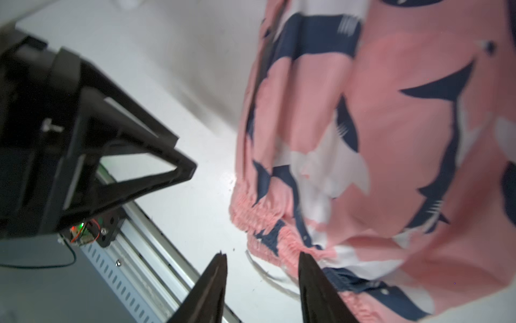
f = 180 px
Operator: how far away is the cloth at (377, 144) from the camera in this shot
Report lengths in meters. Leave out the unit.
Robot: 0.139
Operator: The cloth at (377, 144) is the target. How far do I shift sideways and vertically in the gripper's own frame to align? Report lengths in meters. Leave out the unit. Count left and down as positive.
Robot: (-0.091, -0.037)
